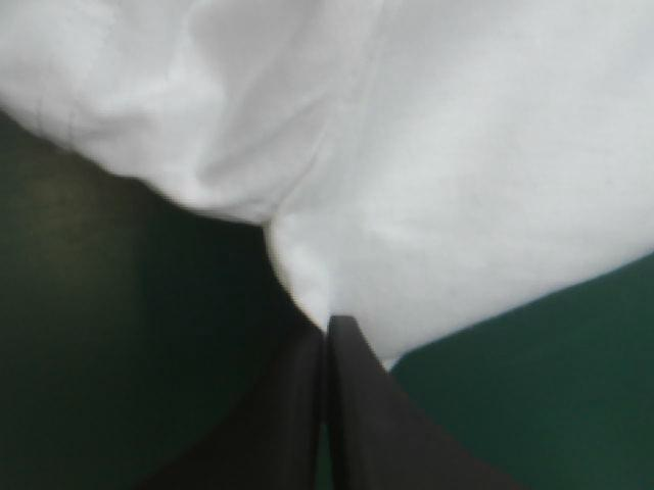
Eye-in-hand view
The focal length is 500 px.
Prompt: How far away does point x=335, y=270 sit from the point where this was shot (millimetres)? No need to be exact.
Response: The depth of point x=335, y=270 is 127 mm.

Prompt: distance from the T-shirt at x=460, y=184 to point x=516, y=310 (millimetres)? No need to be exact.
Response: Point x=516, y=310 lies at a distance from the T-shirt at x=460, y=184 of about 40 mm.

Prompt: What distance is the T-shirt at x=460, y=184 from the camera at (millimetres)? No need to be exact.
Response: Along the camera's viewing axis, the T-shirt at x=460, y=184 is 129 mm out.

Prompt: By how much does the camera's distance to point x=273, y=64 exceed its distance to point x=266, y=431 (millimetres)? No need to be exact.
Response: Point x=273, y=64 is farther from the camera than point x=266, y=431 by 46 mm.

